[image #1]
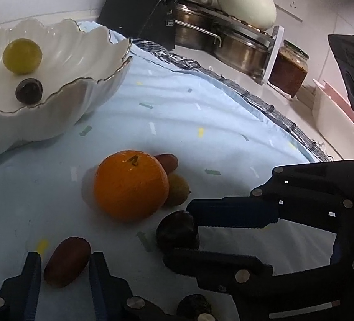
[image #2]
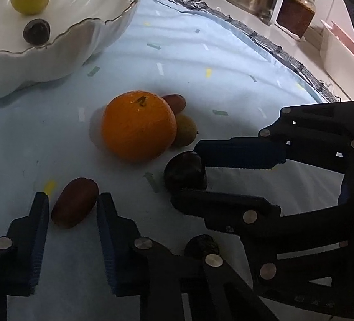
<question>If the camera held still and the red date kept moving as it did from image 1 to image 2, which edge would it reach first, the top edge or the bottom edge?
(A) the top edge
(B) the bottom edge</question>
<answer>A</answer>
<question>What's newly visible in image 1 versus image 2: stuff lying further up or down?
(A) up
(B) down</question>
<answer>A</answer>
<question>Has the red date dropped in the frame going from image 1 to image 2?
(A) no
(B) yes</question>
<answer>A</answer>
